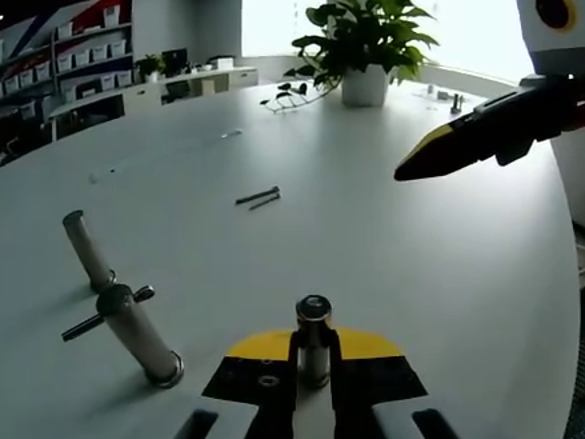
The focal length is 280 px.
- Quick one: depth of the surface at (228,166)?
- 38.1 centimeters
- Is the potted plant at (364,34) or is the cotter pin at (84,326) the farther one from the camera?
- the potted plant
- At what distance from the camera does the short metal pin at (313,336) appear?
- 10.7 centimeters
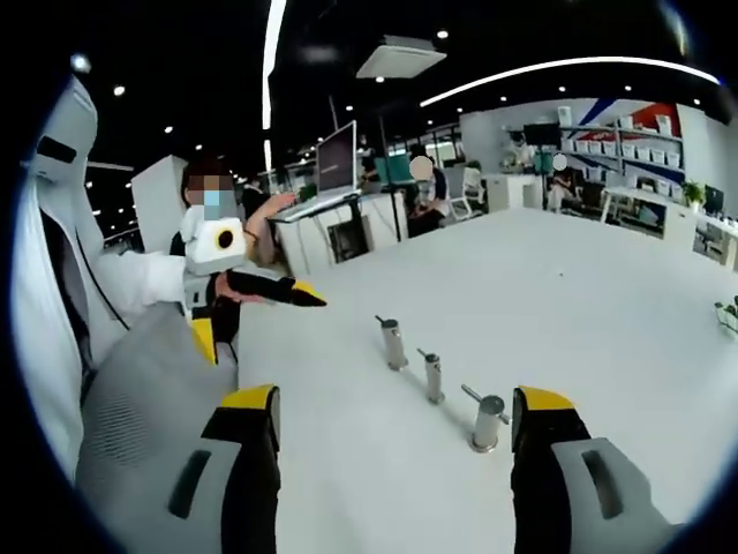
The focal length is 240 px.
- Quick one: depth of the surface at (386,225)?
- 231.7 centimeters
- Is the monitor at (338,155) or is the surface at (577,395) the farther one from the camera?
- the monitor at (338,155)
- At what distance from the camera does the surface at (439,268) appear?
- 53.5 centimeters
